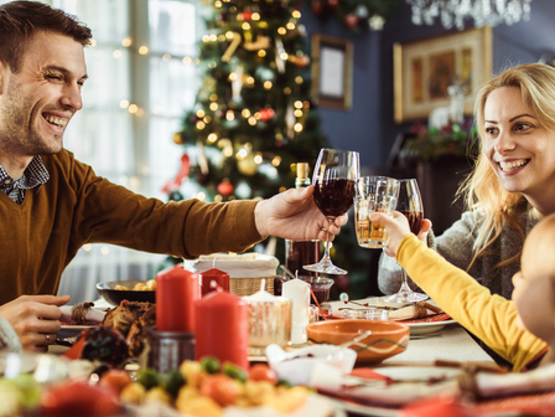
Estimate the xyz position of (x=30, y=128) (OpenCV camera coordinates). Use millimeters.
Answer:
(-705, -229, 1942)

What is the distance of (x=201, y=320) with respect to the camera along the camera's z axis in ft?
3.58

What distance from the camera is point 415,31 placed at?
6.81 m

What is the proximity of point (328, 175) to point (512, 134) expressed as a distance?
2.71 feet

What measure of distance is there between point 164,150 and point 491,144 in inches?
132

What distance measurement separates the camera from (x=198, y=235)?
2.14 m

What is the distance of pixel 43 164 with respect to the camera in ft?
6.78

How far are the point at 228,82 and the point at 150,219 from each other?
2.90 m

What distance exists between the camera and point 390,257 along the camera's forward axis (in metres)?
1.94

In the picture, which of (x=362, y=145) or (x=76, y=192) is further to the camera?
(x=362, y=145)

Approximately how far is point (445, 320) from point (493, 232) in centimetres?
67

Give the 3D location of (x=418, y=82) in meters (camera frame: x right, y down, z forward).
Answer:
(1.32, -1.18, 6.71)

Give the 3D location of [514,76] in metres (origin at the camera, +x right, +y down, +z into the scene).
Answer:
(0.73, -0.40, 2.22)

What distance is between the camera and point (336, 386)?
994mm

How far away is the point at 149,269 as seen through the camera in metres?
5.14

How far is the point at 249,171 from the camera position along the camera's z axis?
15.9 ft

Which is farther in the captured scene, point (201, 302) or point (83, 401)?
point (201, 302)

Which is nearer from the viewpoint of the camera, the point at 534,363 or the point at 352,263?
the point at 534,363

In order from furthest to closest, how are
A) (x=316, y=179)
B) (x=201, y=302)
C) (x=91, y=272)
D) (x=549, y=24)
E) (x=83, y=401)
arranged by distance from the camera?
(x=549, y=24) > (x=91, y=272) > (x=316, y=179) > (x=201, y=302) > (x=83, y=401)

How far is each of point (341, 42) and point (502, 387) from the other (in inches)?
236

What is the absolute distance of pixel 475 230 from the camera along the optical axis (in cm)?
239

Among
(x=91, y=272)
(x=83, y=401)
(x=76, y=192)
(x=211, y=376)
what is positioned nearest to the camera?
(x=83, y=401)

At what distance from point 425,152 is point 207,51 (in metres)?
1.70
